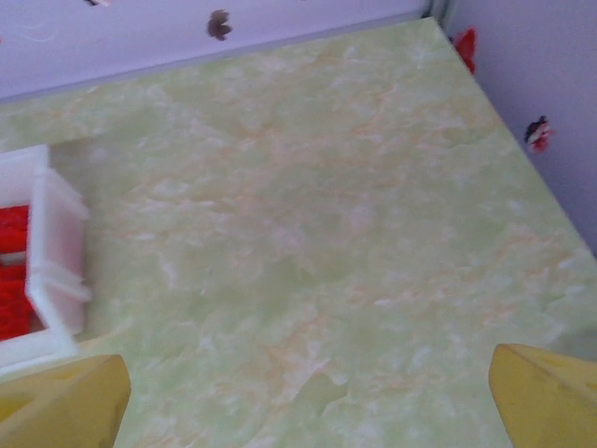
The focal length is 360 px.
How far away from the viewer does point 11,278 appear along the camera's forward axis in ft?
1.072

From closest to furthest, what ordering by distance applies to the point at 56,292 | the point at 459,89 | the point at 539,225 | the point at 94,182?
the point at 56,292
the point at 539,225
the point at 94,182
the point at 459,89

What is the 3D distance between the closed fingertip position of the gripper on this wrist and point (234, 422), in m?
0.239

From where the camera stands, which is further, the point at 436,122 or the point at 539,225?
the point at 436,122

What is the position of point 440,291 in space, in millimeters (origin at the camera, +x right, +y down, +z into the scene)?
(128, 62, 333)

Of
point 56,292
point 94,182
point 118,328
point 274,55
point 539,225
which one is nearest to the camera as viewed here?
point 56,292

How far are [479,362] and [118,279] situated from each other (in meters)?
0.337

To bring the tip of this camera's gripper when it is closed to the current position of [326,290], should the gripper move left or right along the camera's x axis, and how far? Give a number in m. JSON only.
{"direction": "right", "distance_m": 0.022}

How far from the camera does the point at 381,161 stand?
399mm

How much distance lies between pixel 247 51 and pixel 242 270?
0.324 m

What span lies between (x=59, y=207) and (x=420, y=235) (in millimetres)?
338

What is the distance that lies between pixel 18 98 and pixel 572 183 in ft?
2.225

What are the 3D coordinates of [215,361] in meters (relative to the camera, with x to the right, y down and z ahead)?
(-0.073, 0.118, 0.312)

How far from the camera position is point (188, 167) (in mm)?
404

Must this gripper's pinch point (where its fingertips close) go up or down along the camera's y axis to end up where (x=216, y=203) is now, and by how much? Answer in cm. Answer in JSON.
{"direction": "up", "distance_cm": 5.9}

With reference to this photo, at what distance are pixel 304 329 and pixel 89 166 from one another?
303mm

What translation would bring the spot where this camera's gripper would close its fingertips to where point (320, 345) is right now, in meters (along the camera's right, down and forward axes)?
(0.015, 0.069, 0.223)

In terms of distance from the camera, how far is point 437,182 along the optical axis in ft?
1.263

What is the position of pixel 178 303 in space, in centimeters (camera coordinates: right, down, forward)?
(-11.4, 7.3, 33.6)

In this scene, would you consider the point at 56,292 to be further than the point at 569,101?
No

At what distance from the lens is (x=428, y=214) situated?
1.209 feet

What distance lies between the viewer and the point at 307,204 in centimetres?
37.9

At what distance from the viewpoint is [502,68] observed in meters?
0.453

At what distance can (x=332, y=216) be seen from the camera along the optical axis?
371 mm

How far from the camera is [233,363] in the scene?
311 mm

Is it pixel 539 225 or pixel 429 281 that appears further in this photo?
pixel 539 225

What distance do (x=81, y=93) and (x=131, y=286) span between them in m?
0.282
